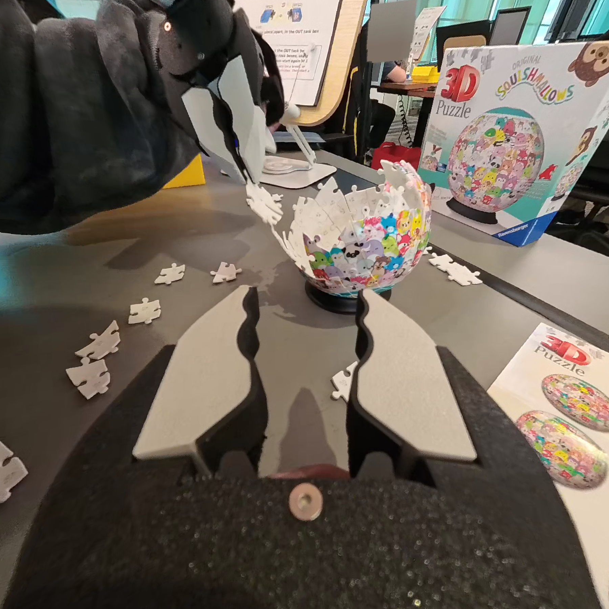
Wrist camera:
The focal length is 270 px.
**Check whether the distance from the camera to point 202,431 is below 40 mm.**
no

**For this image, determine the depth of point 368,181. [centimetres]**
56.8 cm, roughly.

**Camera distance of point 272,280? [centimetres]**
About 31.0 cm.

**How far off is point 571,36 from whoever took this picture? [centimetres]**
I'd say 115.7 cm.

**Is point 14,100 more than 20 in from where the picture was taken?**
no

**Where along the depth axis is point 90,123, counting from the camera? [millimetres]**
Around 293 mm.

